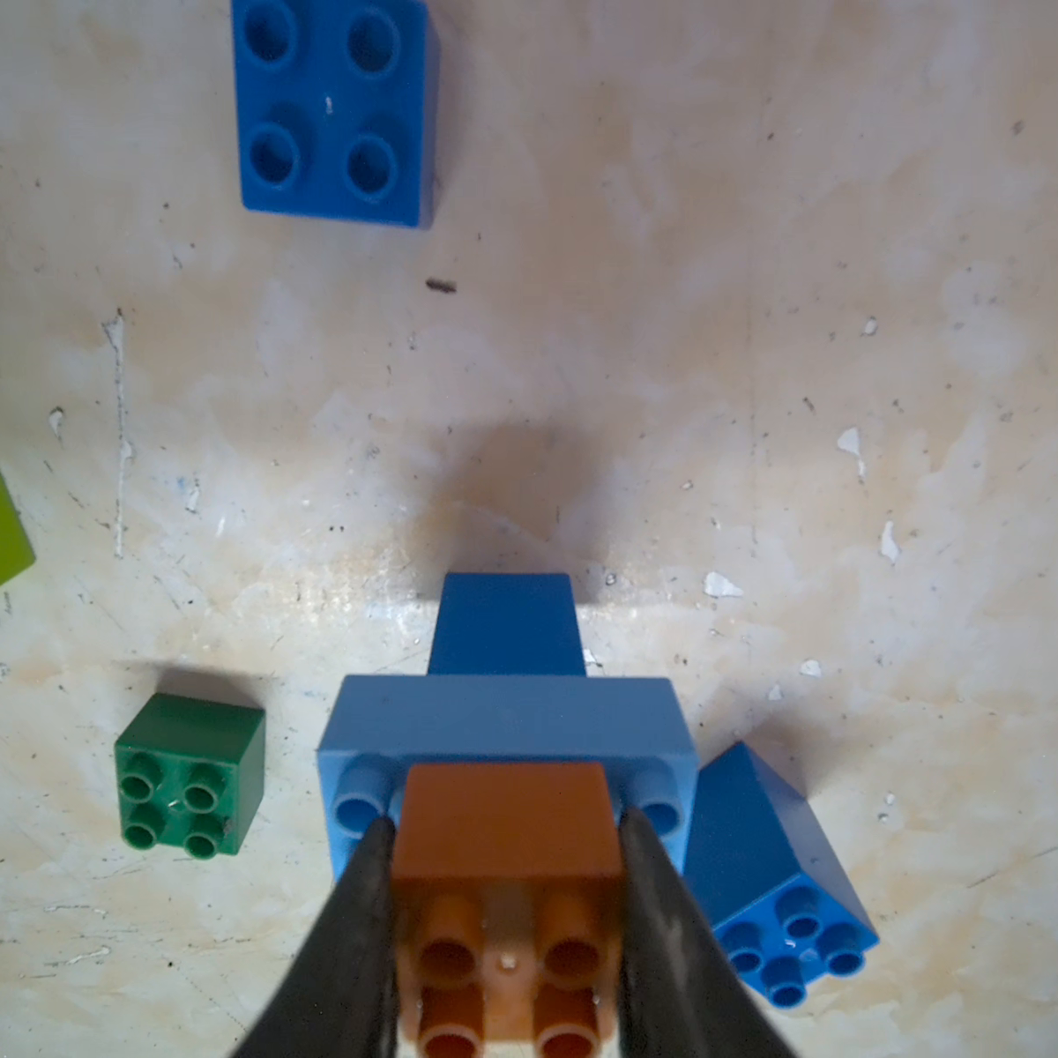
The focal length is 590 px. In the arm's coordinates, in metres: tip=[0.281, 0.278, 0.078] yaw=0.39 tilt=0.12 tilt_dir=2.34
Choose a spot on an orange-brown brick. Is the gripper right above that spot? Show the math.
Orange-brown brick: pixel (505, 861)
Spot straight below the gripper: (505, 847)
Error right in the picture ~ 0.000 m
Error up in the picture ~ 0.013 m (measured parallel to the ground, though from here the point appears below the landing spot)
Picture right, in the arm's axes = (cos(yaw), sin(yaw)) = (cos(0.39), sin(0.39)) = (0.925, 0.380)
Picture up, in the arm's axes = (-sin(yaw), cos(yaw)) = (-0.380, 0.925)
Move = error right * picture right + error up * picture up = 0.000 * (0.925, 0.380) + 0.013 * (-0.380, 0.925) = (-0.005, 0.012) m
Target = tip + move = (0.281, 0.278) + (-0.005, 0.012) = (0.276, 0.290) m
Length of the move = sqrt((-0.005)**2 + 0.012**2) = 0.013 m
Lined up (within 0.02 m)? 0.013 < 0.02, so yes
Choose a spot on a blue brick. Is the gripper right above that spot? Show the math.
Blue brick: pixel (335, 63)
Spot straight below the gripper: (505, 847)
Error right in the picture ~ -0.031 m
Error up in the picture ~ 0.111 m
Picture right, in the arm's axes = (cos(yaw), sin(yaw)) = (cos(0.39), sin(0.39)) = (0.925, 0.380)
Picture up, in the arm's axes = (-sin(yaw), cos(yaw)) = (-0.380, 0.925)
Move = error right * picture right + error up * picture up = -0.031 * (0.925, 0.380) + 0.111 * (-0.380, 0.925) = (-0.071, 0.091) m
Target = tip + move = (0.281, 0.278) + (-0.071, 0.091) = (0.210, 0.369) m
Length of the move = sqrt((-0.071)**2 + 0.091**2) = 0.115 m
Lined up (within 0.02 m)? 0.115 >= 0.02, so no
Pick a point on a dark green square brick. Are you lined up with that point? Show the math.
Dark green square brick: pixel (188, 751)
Spot straight below the gripper: (505, 847)
Error right in the picture ~ -0.084 m
Error up in the picture ~ -0.026 m (measured parallel to the ground, though from here the point appears above the landing spot)
Picture right, in the arm's axes = (cos(yaw), sin(yaw)) = (cos(0.39), sin(0.39)) = (0.925, 0.380)
Picture up, in the arm's axes = (-sin(yaw), cos(yaw)) = (-0.380, 0.925)
Move = error right * picture right + error up * picture up = -0.084 * (0.925, 0.380) + (-0.026) * (-0.380, 0.925) = (-0.068, -0.056) m
Target = tip + move = (0.281, 0.278) + (-0.068, -0.056) = (0.213, 0.222) m
Length of the move = sqrt((-0.068)**2 + (-0.056)**2) = 0.088 m
Lined up (within 0.02 m)? 0.088 >= 0.02, so no
